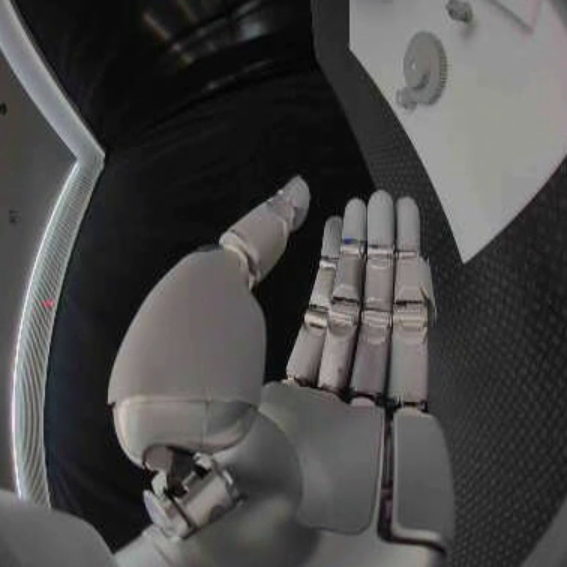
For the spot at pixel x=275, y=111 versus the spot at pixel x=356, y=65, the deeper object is the spot at pixel x=275, y=111.
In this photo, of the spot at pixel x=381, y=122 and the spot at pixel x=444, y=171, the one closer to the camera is the spot at pixel x=444, y=171.
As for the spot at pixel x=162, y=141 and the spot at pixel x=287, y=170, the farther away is the spot at pixel x=162, y=141.
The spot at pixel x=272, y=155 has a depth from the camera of 36.6 inches.
